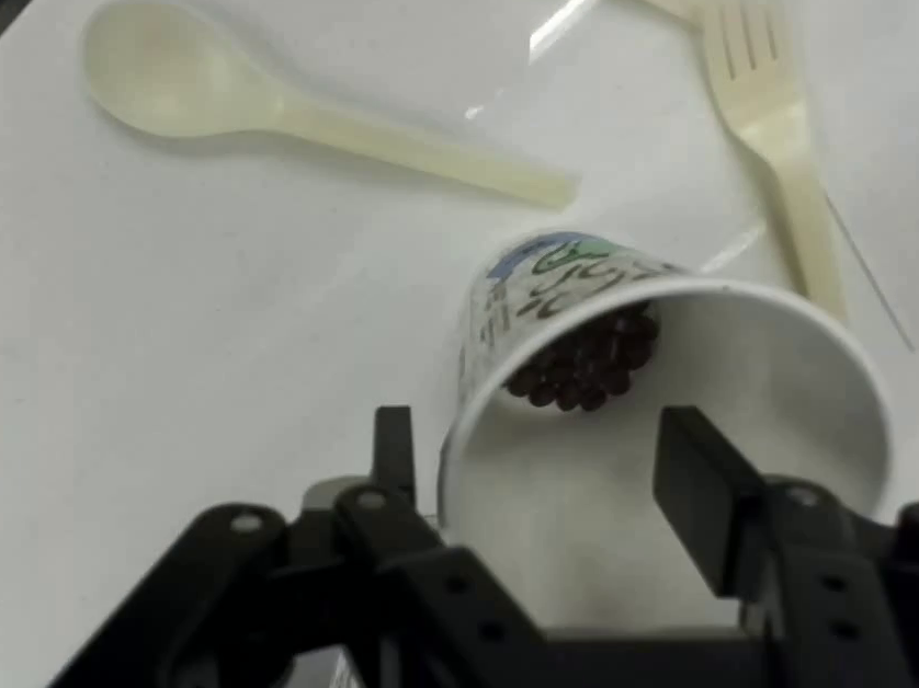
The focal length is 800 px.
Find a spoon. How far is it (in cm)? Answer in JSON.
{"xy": [182, 71], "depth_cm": 23.1}
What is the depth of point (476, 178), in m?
0.247
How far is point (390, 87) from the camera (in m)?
0.240
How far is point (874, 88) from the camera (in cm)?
24.2
